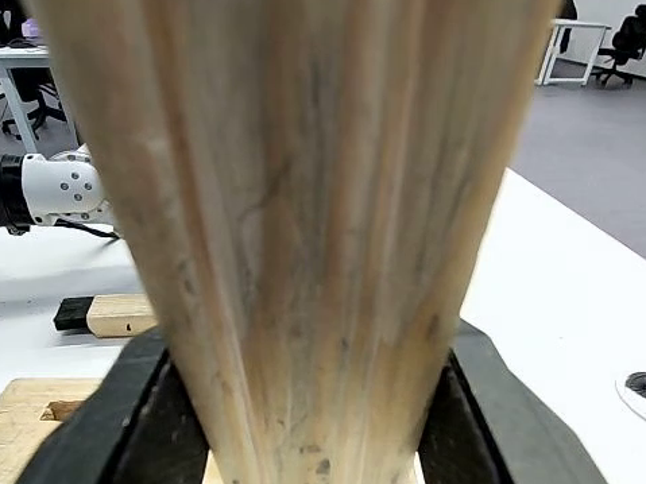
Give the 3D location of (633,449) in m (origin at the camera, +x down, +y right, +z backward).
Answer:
(0.128, 0.191, -0.248)

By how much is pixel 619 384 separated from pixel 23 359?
45.1cm

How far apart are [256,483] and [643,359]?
14.15 inches

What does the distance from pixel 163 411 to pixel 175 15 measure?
0.172 ft

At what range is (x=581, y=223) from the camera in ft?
1.71

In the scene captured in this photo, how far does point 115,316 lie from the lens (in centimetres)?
31.2

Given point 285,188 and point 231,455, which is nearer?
point 285,188

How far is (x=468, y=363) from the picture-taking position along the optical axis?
0.07 meters

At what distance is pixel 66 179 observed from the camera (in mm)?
345

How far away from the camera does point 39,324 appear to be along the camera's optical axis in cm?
34.2

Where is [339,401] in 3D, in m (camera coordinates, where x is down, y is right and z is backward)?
(0.025, 0.003, -0.063)

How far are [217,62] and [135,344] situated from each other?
0.05 metres

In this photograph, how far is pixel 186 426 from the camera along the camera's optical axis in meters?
0.07

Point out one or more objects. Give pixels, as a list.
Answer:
- leg [313, 217]

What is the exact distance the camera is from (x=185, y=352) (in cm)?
6.0

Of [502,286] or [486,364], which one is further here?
[502,286]

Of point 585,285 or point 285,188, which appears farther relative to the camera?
point 585,285

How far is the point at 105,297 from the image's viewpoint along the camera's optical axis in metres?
0.33
